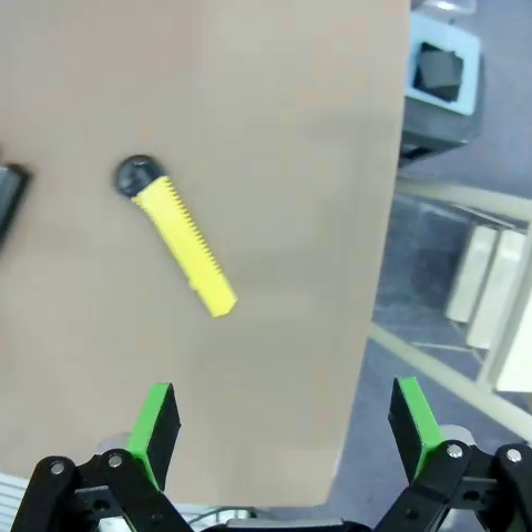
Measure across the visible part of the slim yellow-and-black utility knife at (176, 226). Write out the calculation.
Real size: about 14.6 cm
Edges: (126, 160), (234, 303)
Apparent size = sqrt((234 - 126)^2 + (303 - 160)^2) = 179 px
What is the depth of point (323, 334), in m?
0.357
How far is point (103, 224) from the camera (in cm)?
30.7
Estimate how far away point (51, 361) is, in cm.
32.8
